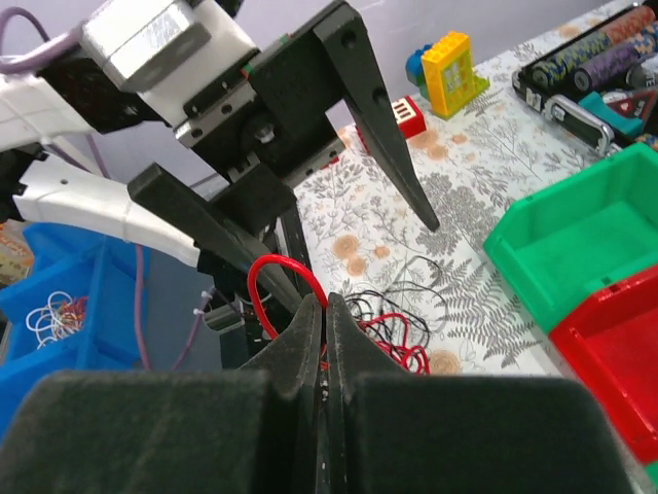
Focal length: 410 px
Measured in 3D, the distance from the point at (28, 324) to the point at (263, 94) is 23.6 in.
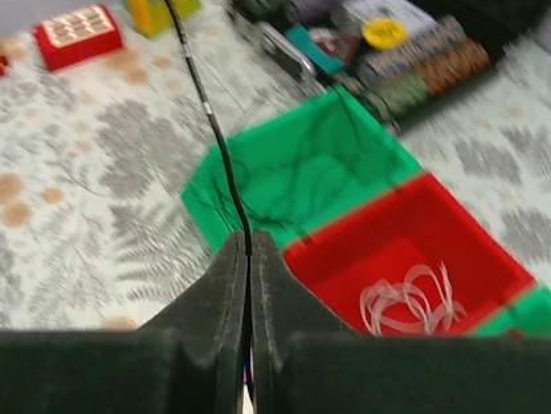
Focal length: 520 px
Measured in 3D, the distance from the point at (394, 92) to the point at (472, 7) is 7.4 in.
